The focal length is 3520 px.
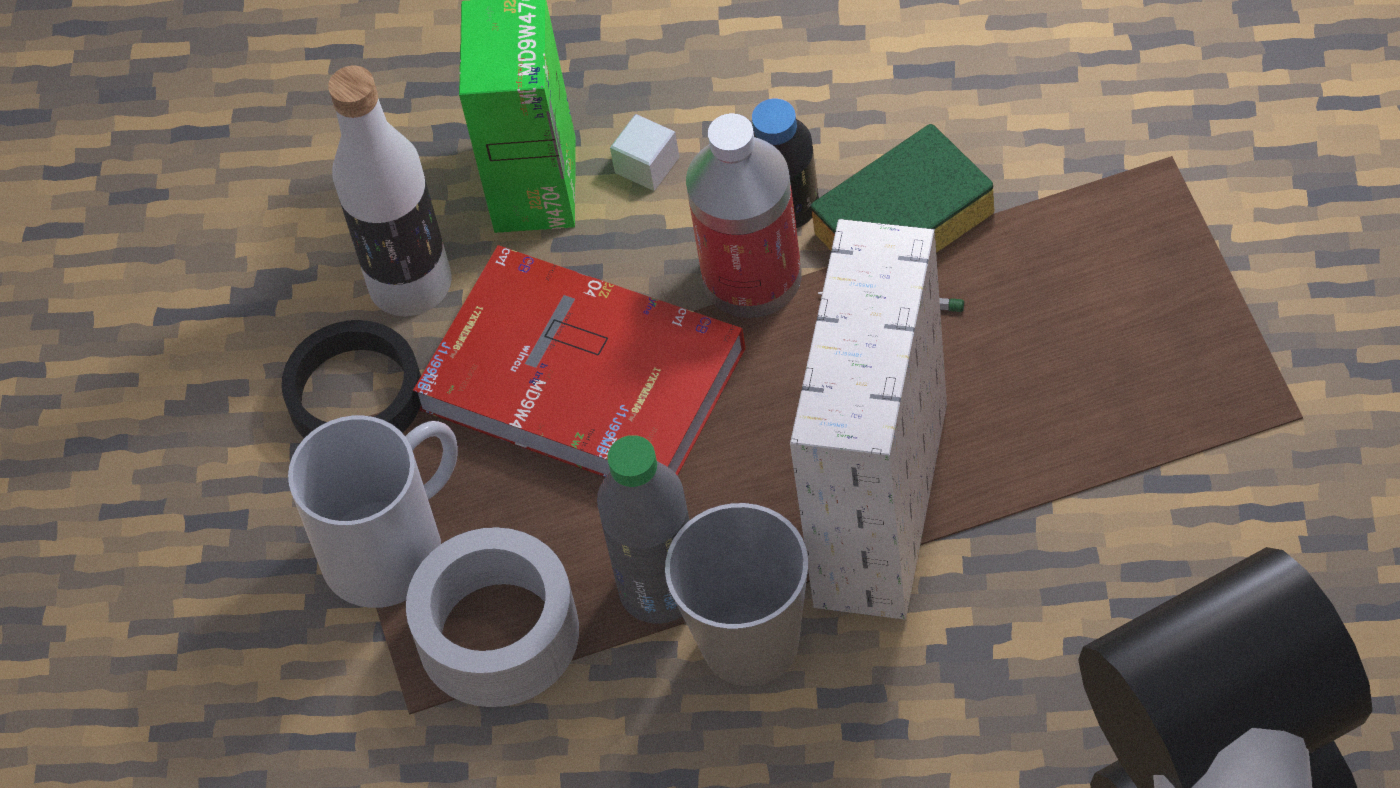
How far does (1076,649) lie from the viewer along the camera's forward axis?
7.513 ft

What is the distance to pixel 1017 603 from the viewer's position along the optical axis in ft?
7.586

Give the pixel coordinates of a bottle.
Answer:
(386, 202)

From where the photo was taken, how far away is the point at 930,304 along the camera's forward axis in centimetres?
224.5

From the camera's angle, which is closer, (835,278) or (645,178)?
(835,278)

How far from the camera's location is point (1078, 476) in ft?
7.731

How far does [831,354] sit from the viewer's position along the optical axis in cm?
217.7

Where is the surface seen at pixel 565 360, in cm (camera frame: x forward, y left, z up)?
(241.4, 9.2, 2.3)

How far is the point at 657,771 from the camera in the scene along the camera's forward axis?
89.46 inches

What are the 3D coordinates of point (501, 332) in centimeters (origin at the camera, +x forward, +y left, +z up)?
(243.1, 13.7, 4.2)

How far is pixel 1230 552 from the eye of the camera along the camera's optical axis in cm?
231.7

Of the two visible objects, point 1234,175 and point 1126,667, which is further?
point 1234,175

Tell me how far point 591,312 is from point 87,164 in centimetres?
41.7

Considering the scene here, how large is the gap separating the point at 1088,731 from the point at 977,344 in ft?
0.998

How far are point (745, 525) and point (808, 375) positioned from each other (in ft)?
0.452

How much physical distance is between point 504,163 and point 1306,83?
1.891 feet

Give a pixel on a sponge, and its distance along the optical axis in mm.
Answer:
(911,191), 2450 mm

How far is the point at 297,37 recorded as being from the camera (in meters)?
2.625

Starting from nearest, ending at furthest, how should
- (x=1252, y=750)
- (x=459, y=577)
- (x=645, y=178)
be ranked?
(x=1252, y=750), (x=459, y=577), (x=645, y=178)
